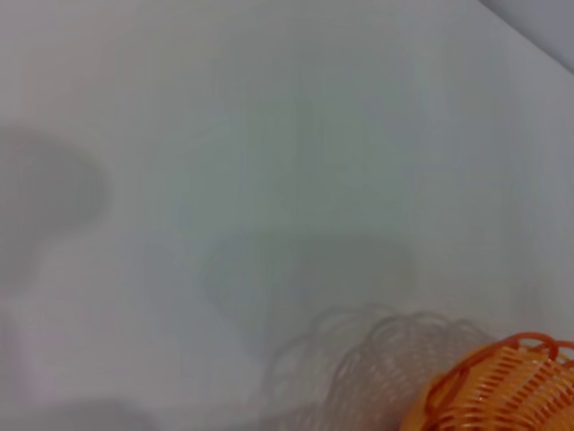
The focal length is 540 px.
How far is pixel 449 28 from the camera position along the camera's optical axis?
0.36 m

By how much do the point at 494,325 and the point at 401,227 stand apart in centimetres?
8.5

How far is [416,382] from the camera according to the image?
0.835 feet

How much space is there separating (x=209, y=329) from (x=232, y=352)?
0.01 m

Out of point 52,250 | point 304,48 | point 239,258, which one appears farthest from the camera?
point 304,48

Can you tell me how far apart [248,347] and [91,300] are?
0.06 m

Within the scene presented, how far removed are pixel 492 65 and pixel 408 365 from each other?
23.4 centimetres

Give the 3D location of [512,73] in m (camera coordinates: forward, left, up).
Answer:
(0.399, -0.167, 0.105)

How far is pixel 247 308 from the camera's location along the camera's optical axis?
207mm

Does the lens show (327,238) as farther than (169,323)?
Yes

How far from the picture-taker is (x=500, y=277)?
32.4cm

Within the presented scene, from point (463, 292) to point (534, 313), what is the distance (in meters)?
0.07

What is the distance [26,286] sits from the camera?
162 millimetres

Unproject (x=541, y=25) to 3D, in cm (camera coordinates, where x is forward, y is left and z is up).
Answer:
(43.3, -20.4, 15.1)

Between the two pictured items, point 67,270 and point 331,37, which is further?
point 331,37

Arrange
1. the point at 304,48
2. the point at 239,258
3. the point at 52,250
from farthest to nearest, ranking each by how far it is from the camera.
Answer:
the point at 304,48, the point at 239,258, the point at 52,250

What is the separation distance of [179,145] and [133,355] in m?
0.08

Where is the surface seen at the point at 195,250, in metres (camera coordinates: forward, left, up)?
(0.200, 0.031, -0.012)

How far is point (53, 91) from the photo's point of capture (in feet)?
0.60

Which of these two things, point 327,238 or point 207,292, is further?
point 327,238

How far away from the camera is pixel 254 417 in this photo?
0.20 metres

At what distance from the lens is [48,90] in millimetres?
181

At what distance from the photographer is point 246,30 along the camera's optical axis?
0.800ft
